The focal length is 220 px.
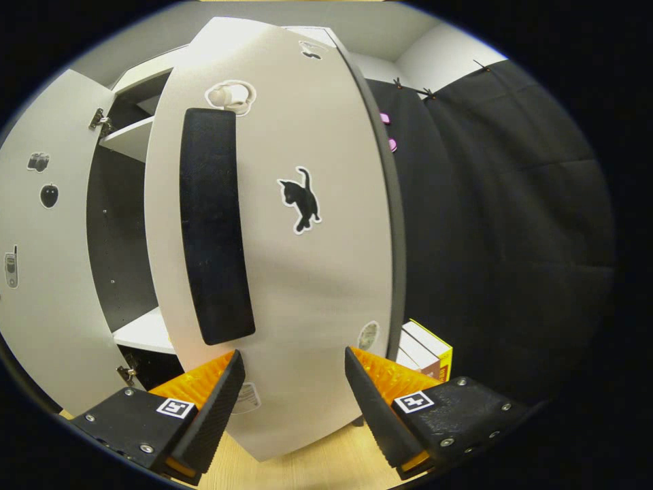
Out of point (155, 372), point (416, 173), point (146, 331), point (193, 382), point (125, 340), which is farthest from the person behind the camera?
point (416, 173)

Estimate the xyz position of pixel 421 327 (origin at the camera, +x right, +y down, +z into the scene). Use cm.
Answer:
(22.2, 20.4, 42.4)

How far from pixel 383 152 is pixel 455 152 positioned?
32.42 inches

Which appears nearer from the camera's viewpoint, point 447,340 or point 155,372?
point 155,372

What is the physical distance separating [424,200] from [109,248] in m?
1.00

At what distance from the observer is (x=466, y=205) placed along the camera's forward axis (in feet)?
2.58

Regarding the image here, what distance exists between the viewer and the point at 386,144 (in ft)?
0.80

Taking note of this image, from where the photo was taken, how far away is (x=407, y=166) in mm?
777

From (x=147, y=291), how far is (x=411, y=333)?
644 mm

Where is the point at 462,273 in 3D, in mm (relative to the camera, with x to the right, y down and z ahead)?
(595, 128, 794)

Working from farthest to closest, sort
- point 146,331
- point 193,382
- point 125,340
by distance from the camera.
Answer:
1. point 146,331
2. point 125,340
3. point 193,382

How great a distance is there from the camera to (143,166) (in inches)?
15.45

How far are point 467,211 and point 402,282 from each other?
2.529 ft

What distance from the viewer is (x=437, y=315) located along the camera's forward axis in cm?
79.9

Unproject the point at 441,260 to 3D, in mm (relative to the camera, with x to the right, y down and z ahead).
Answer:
(473, 68, 792)

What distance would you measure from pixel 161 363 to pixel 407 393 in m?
0.63

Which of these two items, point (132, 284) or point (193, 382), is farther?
point (132, 284)

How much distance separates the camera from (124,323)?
28.5 centimetres

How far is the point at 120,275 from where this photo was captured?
0.997ft

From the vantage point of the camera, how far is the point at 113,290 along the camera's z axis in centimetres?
27.2

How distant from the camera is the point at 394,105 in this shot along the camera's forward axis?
771 mm

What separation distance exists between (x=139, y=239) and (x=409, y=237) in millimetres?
866
